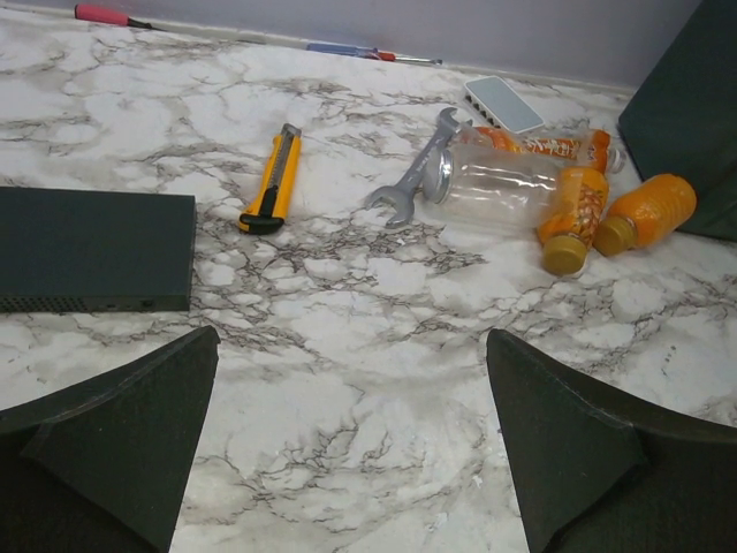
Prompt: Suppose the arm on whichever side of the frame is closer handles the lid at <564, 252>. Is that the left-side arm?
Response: No

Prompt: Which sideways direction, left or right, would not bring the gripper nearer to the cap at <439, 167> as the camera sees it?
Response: Left

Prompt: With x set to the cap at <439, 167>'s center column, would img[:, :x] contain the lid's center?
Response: No

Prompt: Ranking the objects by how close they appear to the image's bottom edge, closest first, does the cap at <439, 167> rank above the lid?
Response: No

